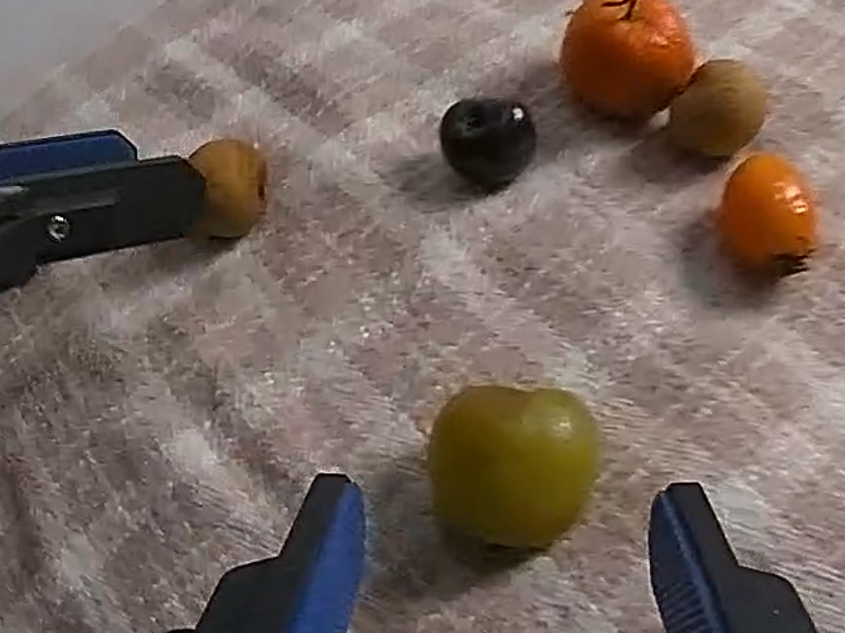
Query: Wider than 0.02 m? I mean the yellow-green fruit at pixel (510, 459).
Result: Yes
